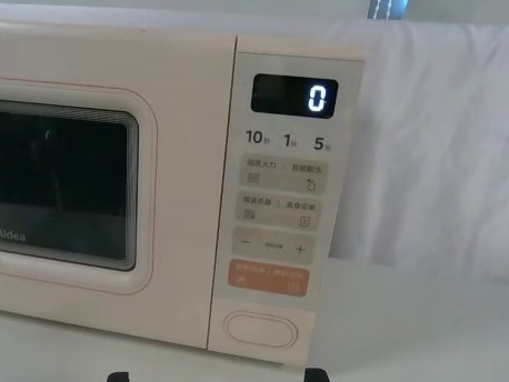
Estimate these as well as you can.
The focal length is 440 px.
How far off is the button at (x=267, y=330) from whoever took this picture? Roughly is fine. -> I'd estimate 13 inches.
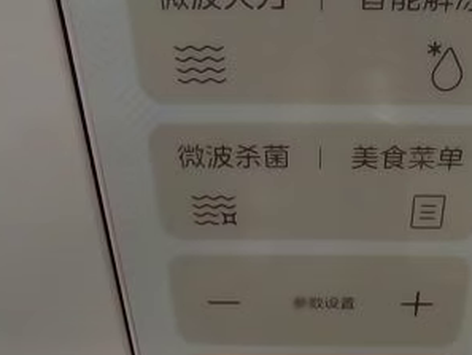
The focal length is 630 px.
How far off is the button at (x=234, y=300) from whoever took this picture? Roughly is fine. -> I'd estimate 5 inches.
